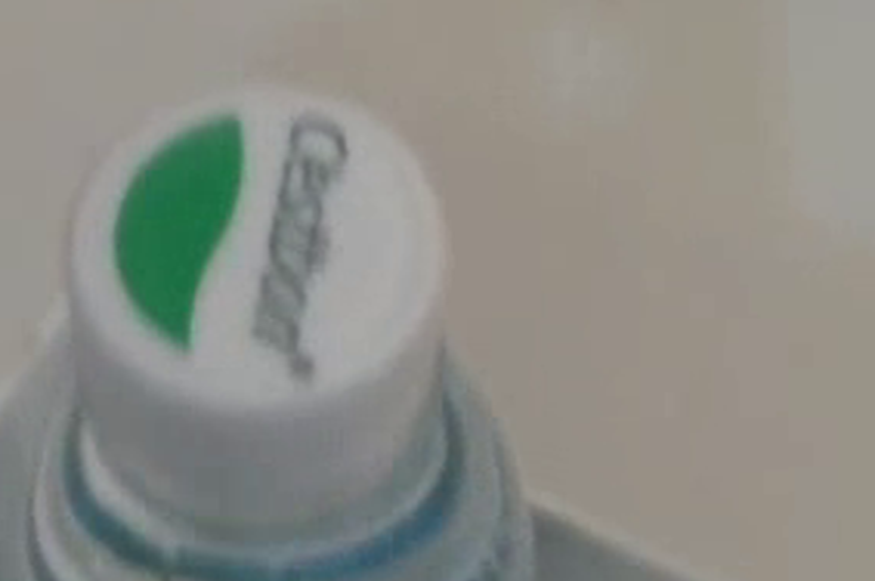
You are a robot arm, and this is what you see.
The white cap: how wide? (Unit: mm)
32

